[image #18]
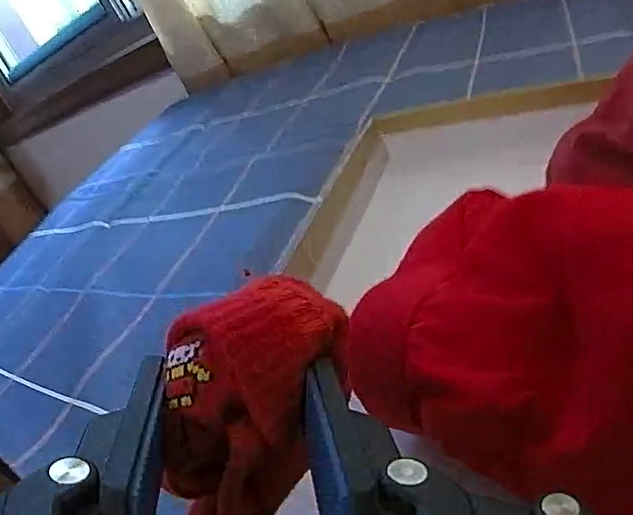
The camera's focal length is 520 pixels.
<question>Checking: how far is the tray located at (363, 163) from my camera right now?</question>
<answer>Somewhere near 31.6 cm.</answer>
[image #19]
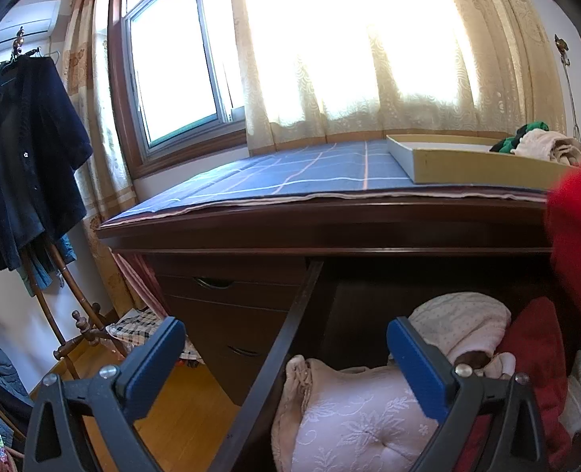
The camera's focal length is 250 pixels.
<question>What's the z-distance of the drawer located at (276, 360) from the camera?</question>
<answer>14.4 cm, roughly.</answer>
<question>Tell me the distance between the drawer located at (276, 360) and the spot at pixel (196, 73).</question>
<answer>Best guess: 114.6 cm.</answer>
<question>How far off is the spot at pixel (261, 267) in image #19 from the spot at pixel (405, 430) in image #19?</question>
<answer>Around 23.7 cm, point to point.</answer>
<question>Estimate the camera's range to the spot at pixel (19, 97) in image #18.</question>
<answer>Maybe 113.5 cm.</answer>
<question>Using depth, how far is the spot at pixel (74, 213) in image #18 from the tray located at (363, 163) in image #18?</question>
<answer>Roughly 38.5 cm.</answer>
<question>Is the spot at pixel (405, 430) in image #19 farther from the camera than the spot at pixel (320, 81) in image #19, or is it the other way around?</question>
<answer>The spot at pixel (320, 81) in image #19 lies farther out.</answer>
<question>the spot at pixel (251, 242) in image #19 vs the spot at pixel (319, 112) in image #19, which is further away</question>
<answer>The spot at pixel (319, 112) in image #19 is farther.</answer>
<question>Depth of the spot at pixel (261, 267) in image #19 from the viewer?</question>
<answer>I'd estimate 29.5 cm.</answer>
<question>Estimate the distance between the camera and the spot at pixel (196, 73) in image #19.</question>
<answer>Looks like 84.8 cm.</answer>
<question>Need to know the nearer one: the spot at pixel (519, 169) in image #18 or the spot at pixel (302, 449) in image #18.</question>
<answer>I'd say the spot at pixel (302, 449) in image #18.</answer>
